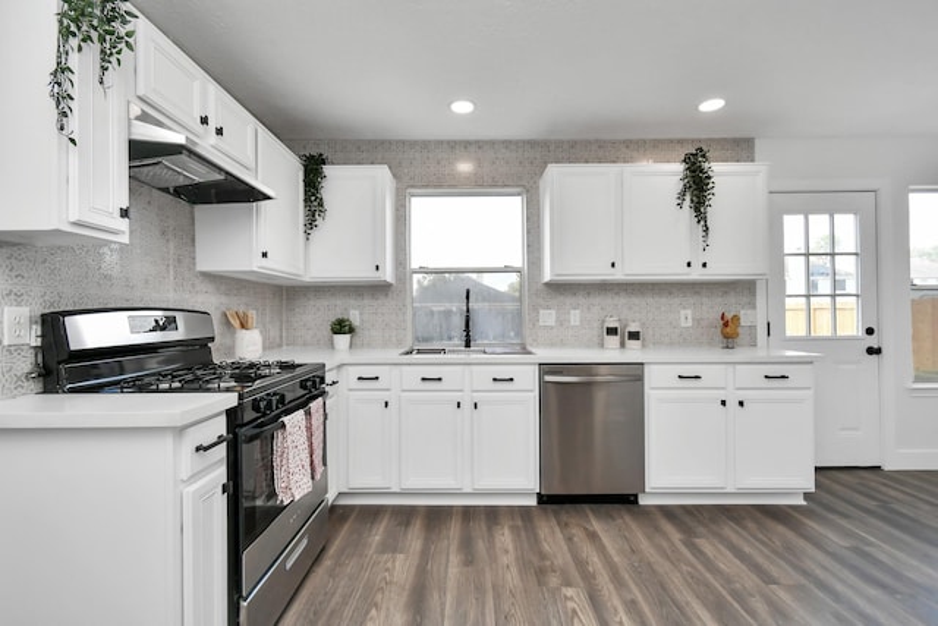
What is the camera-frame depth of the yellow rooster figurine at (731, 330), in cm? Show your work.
Edges: (729, 314), (729, 348)
Actual size across the line of sight: about 24.3 cm
Apparent size = 348 - 314 = 34 px
Focal length: about 460 px
Depth = focal length * actual size / apparent size = 460 * 24.3 / 34 = 328.8 cm
